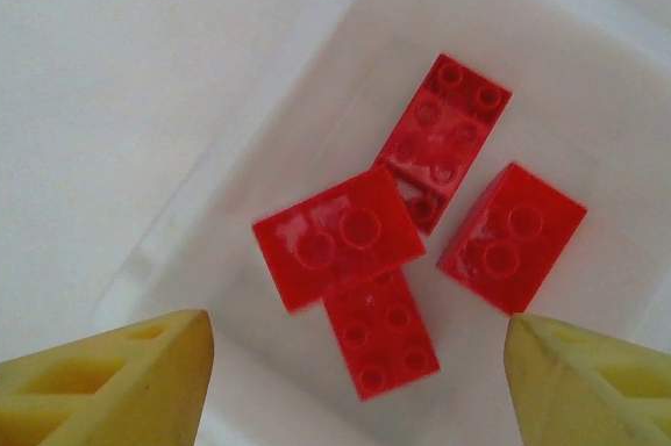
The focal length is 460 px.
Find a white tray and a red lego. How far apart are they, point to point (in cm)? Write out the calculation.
White tray: at (615, 115), depth ≈ 14.8 cm
Red lego: at (509, 241), depth ≈ 15.7 cm
Difference across the image ≈ 5.3 cm
Depth difference = 15.7 - 14.8 = 0.9 cm
Total distance = √(difference across the image² + depth difference²) = √(5.3² + 0.9²) = 5.4 cm
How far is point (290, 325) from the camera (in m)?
0.182
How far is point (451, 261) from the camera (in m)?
0.158
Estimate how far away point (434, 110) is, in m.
0.168
